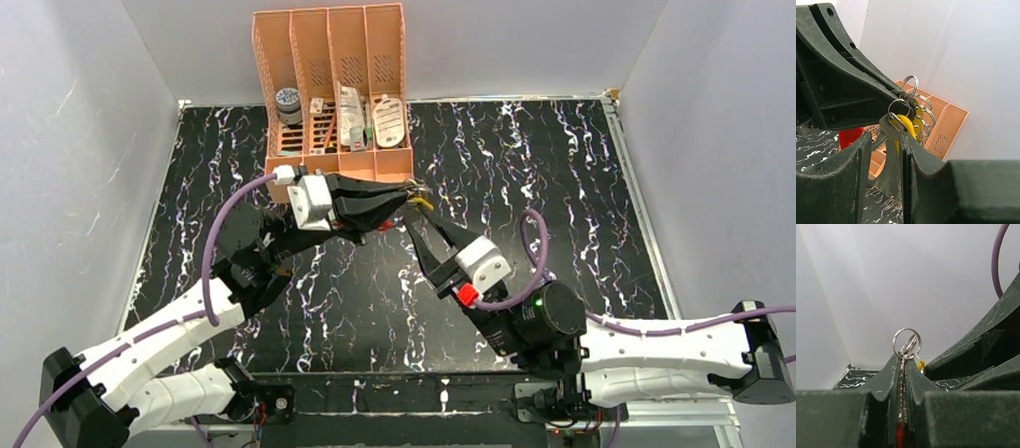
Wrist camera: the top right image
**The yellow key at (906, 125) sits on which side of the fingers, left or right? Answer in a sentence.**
In the photo, the yellow key at (906, 125) is found to the right of the gripper.

